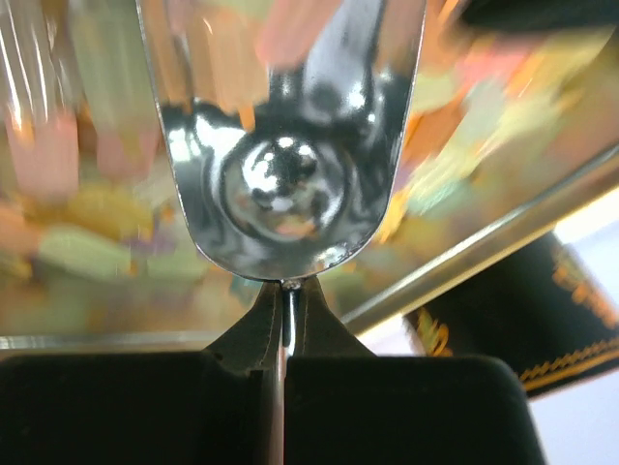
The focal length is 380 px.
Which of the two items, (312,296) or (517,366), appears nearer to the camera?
(312,296)

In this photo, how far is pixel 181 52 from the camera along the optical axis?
0.085 meters

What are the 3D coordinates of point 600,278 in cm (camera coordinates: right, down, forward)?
(29.5, 4.5, 38.4)

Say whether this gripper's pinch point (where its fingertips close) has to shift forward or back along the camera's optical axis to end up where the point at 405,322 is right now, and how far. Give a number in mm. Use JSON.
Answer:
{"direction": "forward", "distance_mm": 71}

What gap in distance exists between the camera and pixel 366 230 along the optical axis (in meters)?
0.120

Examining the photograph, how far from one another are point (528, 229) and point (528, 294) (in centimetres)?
3.4

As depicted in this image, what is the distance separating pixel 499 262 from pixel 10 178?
0.192 metres

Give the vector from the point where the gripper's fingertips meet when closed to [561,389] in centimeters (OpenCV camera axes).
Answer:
(11.0, 4.5, 0.7)

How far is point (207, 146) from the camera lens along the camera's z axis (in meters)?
0.101

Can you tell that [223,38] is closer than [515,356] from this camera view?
Yes

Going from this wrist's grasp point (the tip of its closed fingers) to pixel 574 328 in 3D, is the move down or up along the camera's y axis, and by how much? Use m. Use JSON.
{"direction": "down", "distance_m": 0.022}

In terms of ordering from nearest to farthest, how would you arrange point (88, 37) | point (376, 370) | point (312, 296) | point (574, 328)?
1. point (376, 370)
2. point (88, 37)
3. point (312, 296)
4. point (574, 328)

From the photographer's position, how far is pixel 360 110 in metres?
0.102

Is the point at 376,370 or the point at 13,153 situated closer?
the point at 376,370

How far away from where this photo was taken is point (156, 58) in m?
0.084

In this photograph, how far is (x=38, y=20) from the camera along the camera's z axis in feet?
0.252

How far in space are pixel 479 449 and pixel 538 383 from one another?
162mm

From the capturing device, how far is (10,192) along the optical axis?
4.09 inches

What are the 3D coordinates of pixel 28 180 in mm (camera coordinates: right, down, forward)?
(-78, -15, 103)

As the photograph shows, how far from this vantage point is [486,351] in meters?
0.174

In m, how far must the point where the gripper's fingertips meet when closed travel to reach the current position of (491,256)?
0.089

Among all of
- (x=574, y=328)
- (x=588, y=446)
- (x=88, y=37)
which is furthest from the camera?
(x=588, y=446)

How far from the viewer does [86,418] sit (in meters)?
0.031

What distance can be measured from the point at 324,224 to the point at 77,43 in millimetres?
77

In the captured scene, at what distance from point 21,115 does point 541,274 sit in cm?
20.3

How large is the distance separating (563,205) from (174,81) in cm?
15.1

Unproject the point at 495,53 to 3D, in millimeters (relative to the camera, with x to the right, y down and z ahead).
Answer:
(58, -57, 119)
